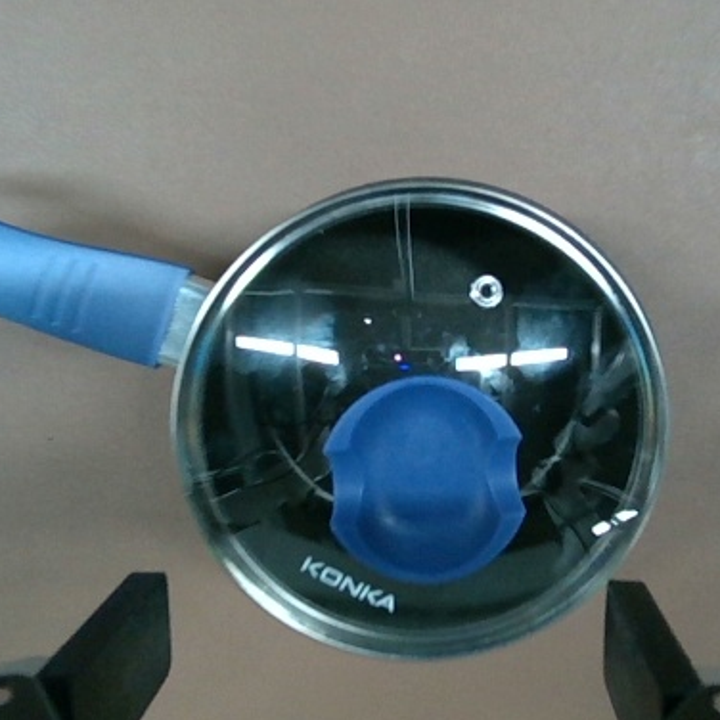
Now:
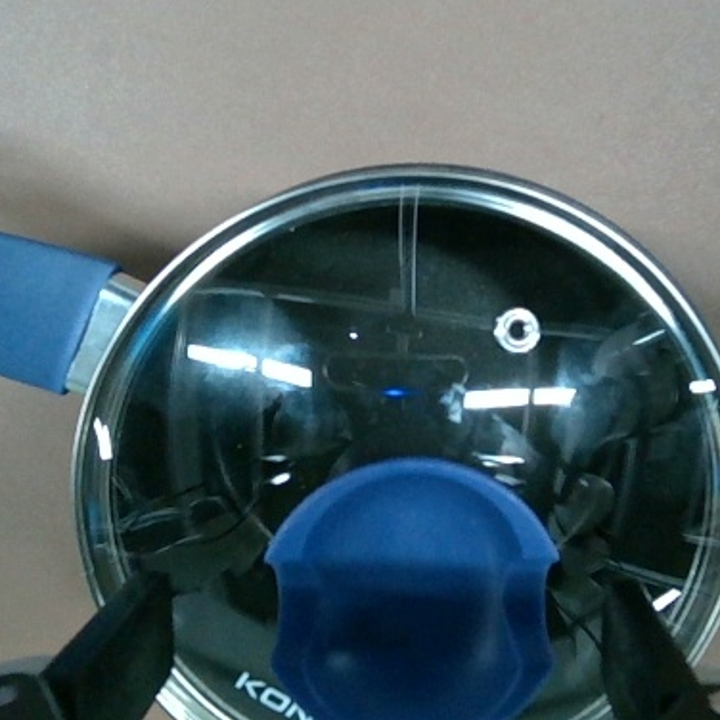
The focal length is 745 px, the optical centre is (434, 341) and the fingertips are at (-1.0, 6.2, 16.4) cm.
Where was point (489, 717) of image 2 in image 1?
[483, 554]
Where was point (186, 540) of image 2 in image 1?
[251, 484]
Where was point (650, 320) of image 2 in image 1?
[583, 279]
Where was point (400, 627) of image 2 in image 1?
[416, 496]
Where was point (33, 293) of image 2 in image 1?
[135, 292]
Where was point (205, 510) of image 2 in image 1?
[265, 461]
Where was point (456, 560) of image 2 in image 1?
[453, 444]
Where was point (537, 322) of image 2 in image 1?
[500, 284]
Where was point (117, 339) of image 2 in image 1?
[198, 324]
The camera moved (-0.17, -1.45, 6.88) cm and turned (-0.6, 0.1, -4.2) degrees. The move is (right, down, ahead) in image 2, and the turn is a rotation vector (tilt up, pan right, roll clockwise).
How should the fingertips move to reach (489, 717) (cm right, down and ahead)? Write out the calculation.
Match in image 1: (483, 554)
Lens distortion: small
With the camera's turn undone = (483, 554) rotated by (0.6, -0.1, 4.2) degrees = (466, 549)
Disparity in y = 549 − 717 = -168 px
Pixels from centre = 549 − 341 = 208 px
Depth = (focal length × move down − pixels from centre × move ahead) ÷ disparity = (745 × (-1.45) − 208 × 6.88) ÷ (-168) = (-1080.25 − 1431.04) ÷ (-168) = -2511.29 ÷ (-168) = 14.9 cm
Right of the camera = (x − centre x) × depth ÷ focal length = (489 − 434) × 14.9 ÷ 745 = 1.1 cm
Down from the camera = (y − centre y) × depth ÷ focal length = (717 − 341) × 14.9 ÷ 745 = 7.5 cm
From the fingertips = (right, down, depth) − fingertips = (1.1, 7.5, 14.9) − (-1.0, 6.2, 16.4) = (2.1, 1.3, -1.5) cm
Between the fingers? maybe
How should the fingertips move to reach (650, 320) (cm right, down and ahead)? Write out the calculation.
Match in image 1: (583, 279)
Lens distortion: small
With the camera's turn undone = (583, 279) rotated by (0.6, -0.1, 4.2) degrees = (586, 282)
Disparity in x = 586 − 650 = -64 px
Pixels from centre = 586 − 434 = 152 px
Depth = (focal length × move right − pixels from centre × move ahead) ÷ disparity = (745 × (-0.17) − 152 × 6.88) ÷ (-64) = (-126.65 − 1045.76) ÷ (-64) = -1172.41 ÷ (-64) = 18.3 cm
Right of the camera = (x − centre x) × depth ÷ focal length = (650 − 434) × 18.3 ÷ 745 = 5.3 cm
Down from the camera = (y − centre y) × depth ÷ focal length = (320 − 341) × 18.3 ÷ 745 = -0.5 cm
From the fingertips = (right, down, depth) − fingertips = (5.3, -0.5, 18.3) − (-1.0, 6.2, 16.4) = (6.3, -6.7, 1.9) cm
Between the fingers? no
